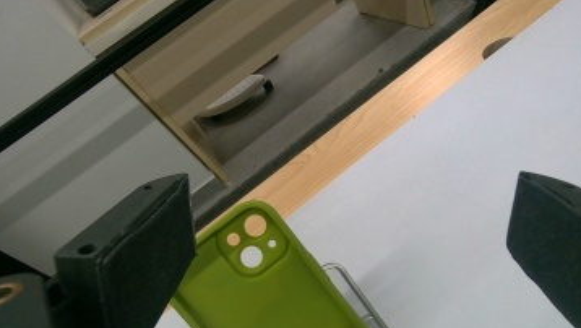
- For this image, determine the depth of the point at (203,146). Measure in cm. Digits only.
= 156.2
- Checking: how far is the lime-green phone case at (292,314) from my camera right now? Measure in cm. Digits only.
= 20.4
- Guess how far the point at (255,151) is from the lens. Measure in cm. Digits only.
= 160.6
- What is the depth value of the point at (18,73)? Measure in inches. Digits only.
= 41.8
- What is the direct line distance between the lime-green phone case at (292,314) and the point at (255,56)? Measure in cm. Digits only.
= 124.6
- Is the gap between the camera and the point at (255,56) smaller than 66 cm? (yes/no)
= no
